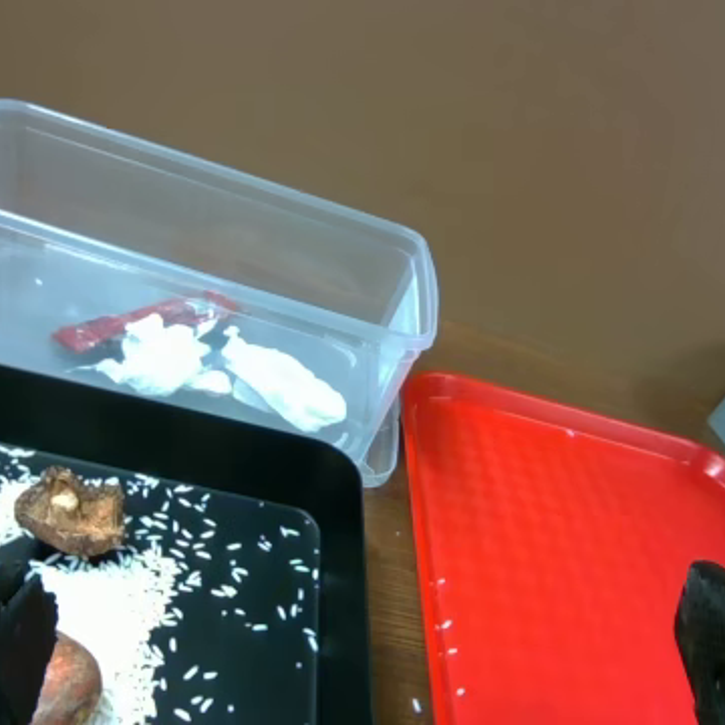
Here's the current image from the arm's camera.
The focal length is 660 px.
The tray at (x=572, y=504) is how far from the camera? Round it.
around 43 cm
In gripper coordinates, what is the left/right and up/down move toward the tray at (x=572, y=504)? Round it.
13 cm right / 20 cm down
